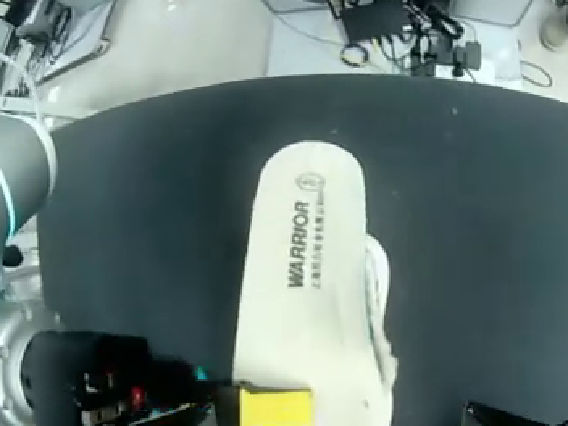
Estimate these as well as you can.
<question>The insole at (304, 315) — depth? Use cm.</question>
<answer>17.4</answer>
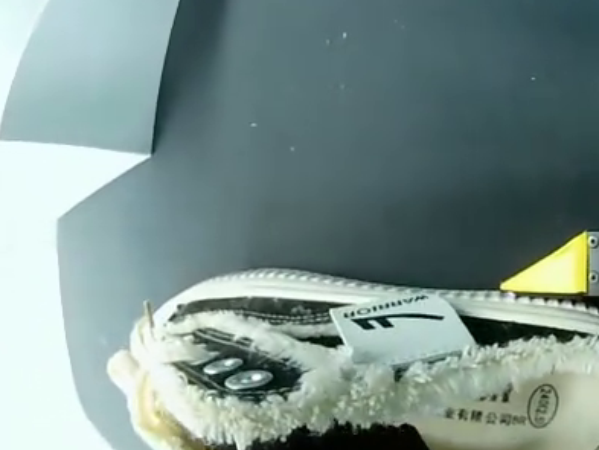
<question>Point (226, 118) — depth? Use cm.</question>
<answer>20.3</answer>
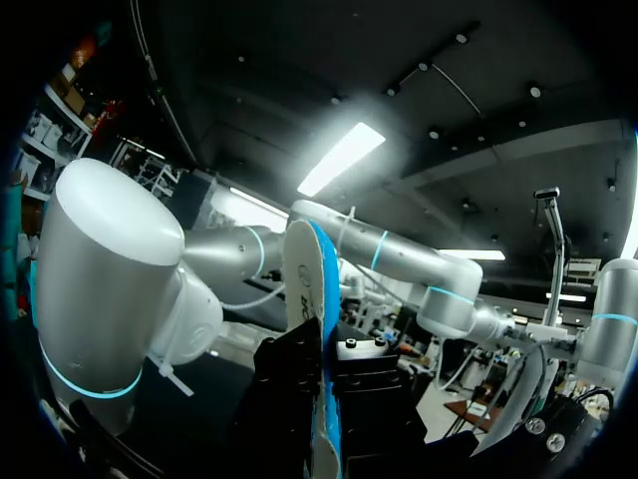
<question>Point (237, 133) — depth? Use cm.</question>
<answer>299.6</answer>
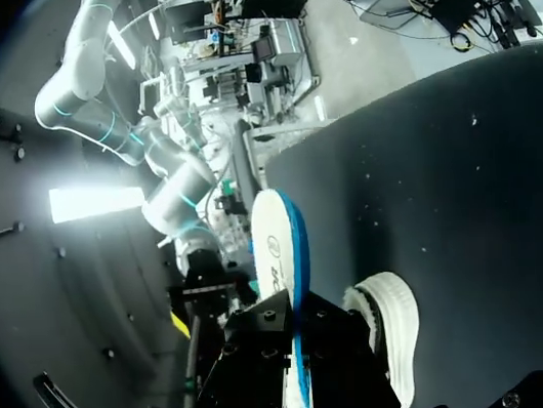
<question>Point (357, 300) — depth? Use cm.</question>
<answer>17.9</answer>
